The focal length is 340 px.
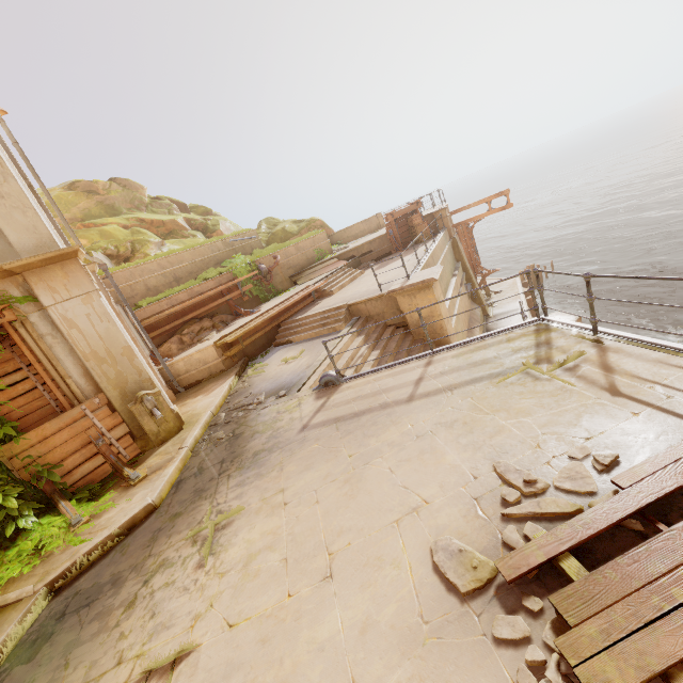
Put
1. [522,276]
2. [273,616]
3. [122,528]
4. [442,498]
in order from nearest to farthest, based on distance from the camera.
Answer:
1. [273,616]
2. [442,498]
3. [122,528]
4. [522,276]

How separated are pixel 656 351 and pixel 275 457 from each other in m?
5.65

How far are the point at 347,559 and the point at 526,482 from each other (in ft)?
6.40

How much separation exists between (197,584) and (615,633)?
12.9 feet

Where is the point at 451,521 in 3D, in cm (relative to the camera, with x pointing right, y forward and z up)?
(109, 338, -178)

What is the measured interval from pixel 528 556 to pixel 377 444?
97.0 inches

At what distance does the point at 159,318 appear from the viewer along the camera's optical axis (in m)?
12.7

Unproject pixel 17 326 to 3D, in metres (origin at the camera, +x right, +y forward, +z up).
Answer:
(-6.22, 6.56, 0.30)

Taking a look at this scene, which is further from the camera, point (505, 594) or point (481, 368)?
point (481, 368)

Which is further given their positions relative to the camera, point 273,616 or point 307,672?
point 273,616

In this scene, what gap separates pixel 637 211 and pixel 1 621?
2046 inches

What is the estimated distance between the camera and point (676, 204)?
112 ft

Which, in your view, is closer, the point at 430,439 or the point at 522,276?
the point at 430,439

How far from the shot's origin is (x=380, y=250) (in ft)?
62.7

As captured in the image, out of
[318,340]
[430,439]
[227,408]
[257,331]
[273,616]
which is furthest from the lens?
[257,331]

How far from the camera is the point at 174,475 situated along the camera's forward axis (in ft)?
20.9

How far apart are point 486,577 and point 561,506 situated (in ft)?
3.14

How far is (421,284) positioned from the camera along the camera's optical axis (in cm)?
1006

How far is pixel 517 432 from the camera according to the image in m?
4.11

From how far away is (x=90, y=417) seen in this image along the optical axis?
708 cm

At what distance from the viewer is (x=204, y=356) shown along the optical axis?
11250 mm

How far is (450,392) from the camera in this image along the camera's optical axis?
214 inches

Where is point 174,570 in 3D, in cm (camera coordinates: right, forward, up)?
(-208, 426, -286)
